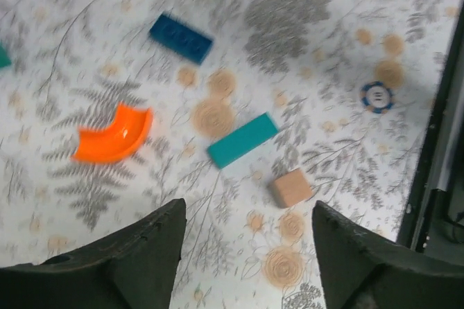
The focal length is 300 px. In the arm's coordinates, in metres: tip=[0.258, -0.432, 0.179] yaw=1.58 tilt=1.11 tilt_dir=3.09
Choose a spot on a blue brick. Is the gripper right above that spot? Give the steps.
Blue brick: at (185, 41)
Spot straight below the gripper: (228, 224)
Error right in the picture ≈ -0.051 m
Error up in the picture ≈ 0.193 m
Picture right, in the arm's axes = (cos(yaw), sin(yaw)) = (cos(1.58), sin(1.58)) = (-0.009, 1.000)
Picture up, in the arm's axes = (-sin(yaw), cos(yaw)) = (-1.000, -0.009)
Move = error right · picture right + error up · picture up = -0.051 · (-0.009, 1.000) + 0.193 · (-1.000, -0.009) = (-0.193, -0.053) m
New position = tip + move = (0.258, -0.432) + (-0.193, -0.053) = (0.065, -0.485) m
Length of the move = √((-0.193)² + (-0.053)²) = 0.200 m
Lined up (within 0.02 m)? 0.200 ≥ 0.02, so no
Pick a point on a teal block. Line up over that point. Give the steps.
Teal block: at (252, 134)
Spot straight below the gripper: (228, 224)
Error right in the picture ≈ 0.023 m
Error up in the picture ≈ 0.092 m
Picture right, in the arm's axes = (cos(yaw), sin(yaw)) = (cos(1.58), sin(1.58)) = (-0.009, 1.000)
Picture up, in the arm's axes = (-sin(yaw), cos(yaw)) = (-1.000, -0.009)
Move = error right · picture right + error up · picture up = 0.023 · (-0.009, 1.000) + 0.092 · (-1.000, -0.009) = (-0.092, 0.022) m
New position = tip + move = (0.258, -0.432) + (-0.092, 0.022) = (0.166, -0.410) m
Length of the move = √((-0.092)² + 0.022²) = 0.095 m
Lined up already (within 0.02 m)? 0.095 ≥ 0.02, so no
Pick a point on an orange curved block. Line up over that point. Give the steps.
Orange curved block: at (107, 145)
Spot straight below the gripper: (228, 224)
Error right in the picture ≈ -0.119 m
Error up in the picture ≈ 0.074 m
Picture right, in the arm's axes = (cos(yaw), sin(yaw)) = (cos(1.58), sin(1.58)) = (-0.009, 1.000)
Picture up, in the arm's axes = (-sin(yaw), cos(yaw)) = (-1.000, -0.009)
Move = error right · picture right + error up · picture up = -0.119 · (-0.009, 1.000) + 0.074 · (-1.000, -0.009) = (-0.073, -0.120) m
New position = tip + move = (0.258, -0.432) + (-0.073, -0.120) = (0.185, -0.552) m
Length of the move = √((-0.073)² + (-0.120)²) = 0.140 m
Lined up already (within 0.02 m)? 0.140 ≥ 0.02, so no
